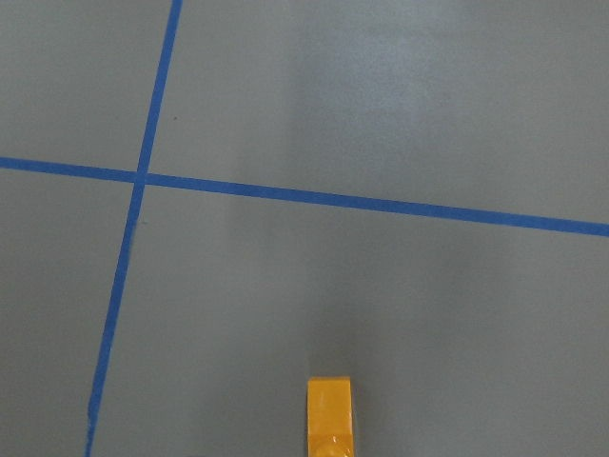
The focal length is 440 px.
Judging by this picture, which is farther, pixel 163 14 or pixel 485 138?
pixel 163 14

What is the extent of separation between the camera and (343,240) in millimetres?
359

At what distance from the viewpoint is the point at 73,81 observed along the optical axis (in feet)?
1.326

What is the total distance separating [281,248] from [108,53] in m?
0.245

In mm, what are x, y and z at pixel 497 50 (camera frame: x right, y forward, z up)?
(163, 375, 150)

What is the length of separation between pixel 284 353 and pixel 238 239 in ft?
0.328

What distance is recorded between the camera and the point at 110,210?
1.246 ft

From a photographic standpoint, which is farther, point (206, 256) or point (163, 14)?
point (163, 14)

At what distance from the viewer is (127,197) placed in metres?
0.381

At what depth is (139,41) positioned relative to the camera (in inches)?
15.96

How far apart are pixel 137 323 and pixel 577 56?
0.429 metres

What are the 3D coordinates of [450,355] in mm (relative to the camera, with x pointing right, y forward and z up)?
(111, 337, -98)

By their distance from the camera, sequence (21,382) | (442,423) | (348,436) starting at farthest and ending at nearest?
(21,382) → (442,423) → (348,436)

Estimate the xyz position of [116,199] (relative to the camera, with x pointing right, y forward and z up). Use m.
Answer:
(-0.164, 0.381, 0.024)

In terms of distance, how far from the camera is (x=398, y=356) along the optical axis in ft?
1.116

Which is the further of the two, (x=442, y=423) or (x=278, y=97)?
(x=278, y=97)

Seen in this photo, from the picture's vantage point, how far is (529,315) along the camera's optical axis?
0.337 m

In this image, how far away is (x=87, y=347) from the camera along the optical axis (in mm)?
362

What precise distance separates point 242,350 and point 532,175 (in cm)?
27.2

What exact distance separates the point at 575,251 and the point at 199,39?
366 mm

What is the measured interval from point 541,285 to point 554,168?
0.310 feet

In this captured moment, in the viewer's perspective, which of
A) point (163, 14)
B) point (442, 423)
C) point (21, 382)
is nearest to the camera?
point (442, 423)

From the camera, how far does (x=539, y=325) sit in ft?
1.101
